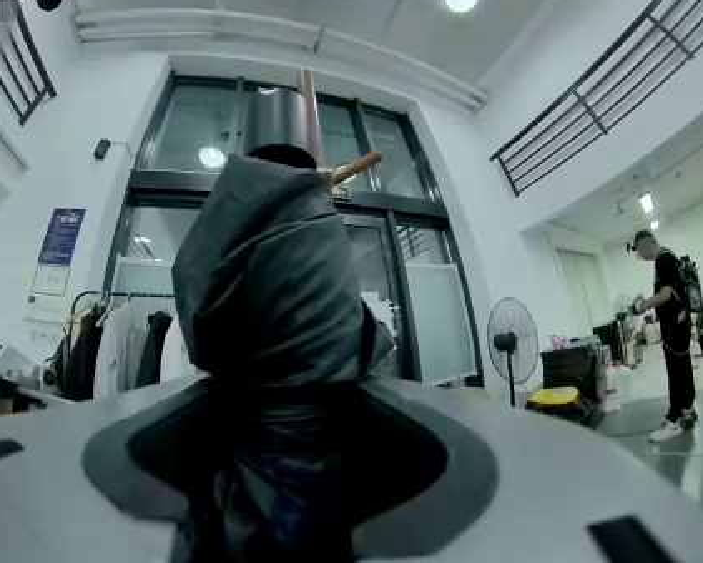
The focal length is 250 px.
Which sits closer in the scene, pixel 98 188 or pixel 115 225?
pixel 98 188

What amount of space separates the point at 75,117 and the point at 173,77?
1387 mm

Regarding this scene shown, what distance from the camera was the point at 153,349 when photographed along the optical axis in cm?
98.4

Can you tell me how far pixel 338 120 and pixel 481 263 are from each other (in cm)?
249.5

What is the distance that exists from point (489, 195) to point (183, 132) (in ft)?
12.68

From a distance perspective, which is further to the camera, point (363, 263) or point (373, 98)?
point (373, 98)

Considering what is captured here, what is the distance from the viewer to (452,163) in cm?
309.1

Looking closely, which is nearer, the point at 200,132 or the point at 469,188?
the point at 200,132

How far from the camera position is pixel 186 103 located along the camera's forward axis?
204.1cm

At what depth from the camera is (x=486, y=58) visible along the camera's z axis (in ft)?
10.49

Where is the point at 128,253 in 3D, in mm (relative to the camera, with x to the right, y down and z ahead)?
(-1739, -189, 1477)

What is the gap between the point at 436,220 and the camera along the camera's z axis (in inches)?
118.72

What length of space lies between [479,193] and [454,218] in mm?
577

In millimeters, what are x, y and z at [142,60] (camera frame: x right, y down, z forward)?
(-2191, -2481, 1510)

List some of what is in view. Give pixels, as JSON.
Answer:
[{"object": "umbrella", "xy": [268, 281]}]

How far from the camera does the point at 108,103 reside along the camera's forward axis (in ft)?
4.18

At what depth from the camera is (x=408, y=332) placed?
7.660ft

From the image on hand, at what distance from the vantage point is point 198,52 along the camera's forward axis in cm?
186.1
